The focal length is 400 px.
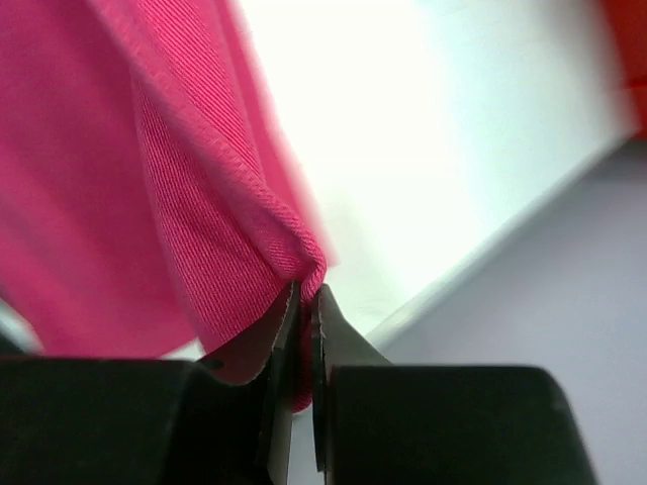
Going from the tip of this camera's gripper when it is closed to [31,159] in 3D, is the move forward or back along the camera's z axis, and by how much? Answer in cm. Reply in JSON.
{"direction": "forward", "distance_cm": 3.2}

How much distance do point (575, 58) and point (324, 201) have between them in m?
0.26

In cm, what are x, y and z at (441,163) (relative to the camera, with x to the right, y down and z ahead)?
(9.6, -7.0, 32.2)

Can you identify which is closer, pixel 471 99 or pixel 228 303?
pixel 228 303

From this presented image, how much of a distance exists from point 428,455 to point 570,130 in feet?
1.35

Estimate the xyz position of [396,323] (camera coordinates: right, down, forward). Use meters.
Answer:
(0.065, 0.067, 0.351)

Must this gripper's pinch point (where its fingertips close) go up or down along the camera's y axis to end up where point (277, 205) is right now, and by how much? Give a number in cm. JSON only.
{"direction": "up", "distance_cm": 3.1}

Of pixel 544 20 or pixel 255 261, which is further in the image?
pixel 544 20

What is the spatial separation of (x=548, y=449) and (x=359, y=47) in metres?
0.29

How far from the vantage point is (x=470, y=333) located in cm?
32.9

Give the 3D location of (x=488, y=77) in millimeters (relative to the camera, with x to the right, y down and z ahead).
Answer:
(133, -138, 317)

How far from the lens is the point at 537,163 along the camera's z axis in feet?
1.16

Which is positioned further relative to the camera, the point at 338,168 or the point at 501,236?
the point at 501,236

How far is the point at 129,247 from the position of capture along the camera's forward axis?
0.667 feet

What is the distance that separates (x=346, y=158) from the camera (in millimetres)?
295

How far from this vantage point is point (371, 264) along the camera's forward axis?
32.3 cm

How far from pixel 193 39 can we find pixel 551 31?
1.072ft

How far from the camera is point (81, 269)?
0.661ft

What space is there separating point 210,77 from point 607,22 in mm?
344

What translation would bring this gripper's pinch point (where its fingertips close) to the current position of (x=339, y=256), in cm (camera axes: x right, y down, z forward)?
(1.8, -1.1, 16.3)

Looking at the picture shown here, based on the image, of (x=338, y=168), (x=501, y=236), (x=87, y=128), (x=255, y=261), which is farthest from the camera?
(x=501, y=236)

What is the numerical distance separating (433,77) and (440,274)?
0.531 ft

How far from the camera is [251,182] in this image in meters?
0.13

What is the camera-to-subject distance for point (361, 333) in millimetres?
335

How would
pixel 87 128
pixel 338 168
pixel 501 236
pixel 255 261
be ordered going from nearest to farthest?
pixel 255 261 < pixel 87 128 < pixel 338 168 < pixel 501 236

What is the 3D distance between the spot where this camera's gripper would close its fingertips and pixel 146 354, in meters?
0.13

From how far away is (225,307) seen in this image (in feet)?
0.47
